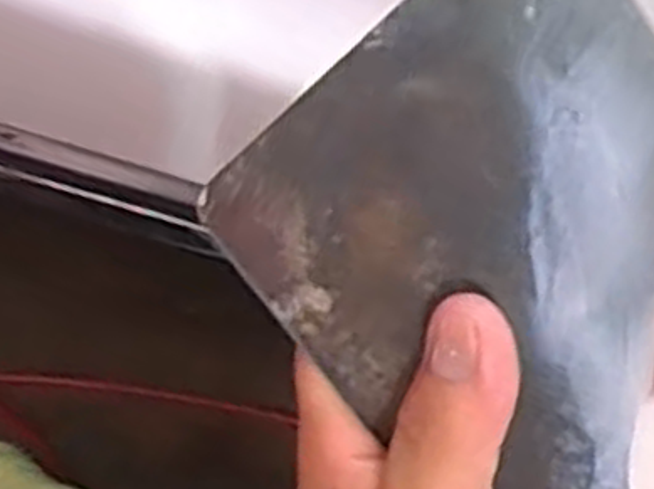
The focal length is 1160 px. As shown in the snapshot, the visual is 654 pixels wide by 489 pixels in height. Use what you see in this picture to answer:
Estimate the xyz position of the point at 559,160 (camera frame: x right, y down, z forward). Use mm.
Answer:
(47, -17, 235)

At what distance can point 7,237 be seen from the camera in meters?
1.248

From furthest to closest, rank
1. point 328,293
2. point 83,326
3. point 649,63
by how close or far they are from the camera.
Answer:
point 83,326 > point 328,293 > point 649,63

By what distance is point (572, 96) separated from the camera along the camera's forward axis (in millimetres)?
230

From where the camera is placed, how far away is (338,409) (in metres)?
0.255

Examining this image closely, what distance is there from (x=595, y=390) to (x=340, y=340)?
0.057m

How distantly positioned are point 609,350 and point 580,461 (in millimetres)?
27

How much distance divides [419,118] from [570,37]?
0.033 meters

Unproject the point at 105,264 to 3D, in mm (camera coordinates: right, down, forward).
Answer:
(-243, 23, 1296)

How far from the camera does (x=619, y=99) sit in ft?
0.750

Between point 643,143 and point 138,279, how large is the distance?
1124 mm

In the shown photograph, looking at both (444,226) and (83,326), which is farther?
(83,326)

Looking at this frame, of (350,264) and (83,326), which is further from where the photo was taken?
(83,326)

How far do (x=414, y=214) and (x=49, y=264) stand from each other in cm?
108.2

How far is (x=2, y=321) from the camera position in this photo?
128.1cm

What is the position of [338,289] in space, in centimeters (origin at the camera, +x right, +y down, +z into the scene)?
(0.3, 1.0, 24.8)

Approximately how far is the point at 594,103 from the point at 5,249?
1096 millimetres

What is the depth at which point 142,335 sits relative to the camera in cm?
134.3

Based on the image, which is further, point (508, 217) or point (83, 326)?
point (83, 326)

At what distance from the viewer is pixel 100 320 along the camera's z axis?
131.9 centimetres

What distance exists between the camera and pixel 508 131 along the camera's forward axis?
0.233 meters

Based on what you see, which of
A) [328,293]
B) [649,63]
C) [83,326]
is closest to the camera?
[649,63]

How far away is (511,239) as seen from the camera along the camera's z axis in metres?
0.241
